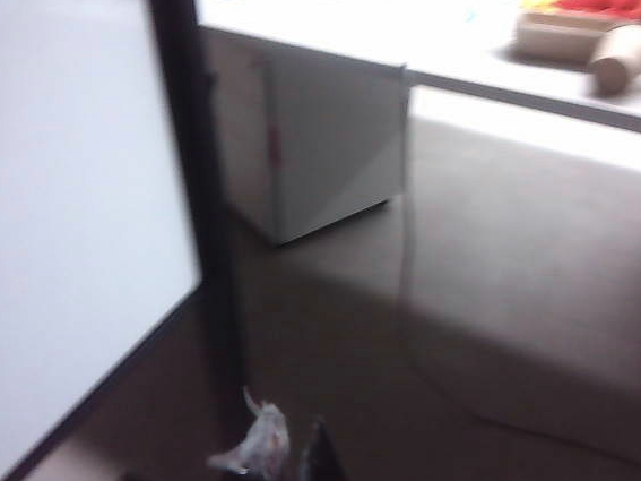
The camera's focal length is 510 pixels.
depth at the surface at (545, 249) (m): 1.58
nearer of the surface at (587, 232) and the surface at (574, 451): surface at (574, 451)
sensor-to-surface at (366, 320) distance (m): 1.34
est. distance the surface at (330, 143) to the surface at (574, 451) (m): 0.97
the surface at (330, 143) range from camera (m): 1.48
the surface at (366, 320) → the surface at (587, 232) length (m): 0.85
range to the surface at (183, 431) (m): 1.12
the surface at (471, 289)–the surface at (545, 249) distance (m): 0.33
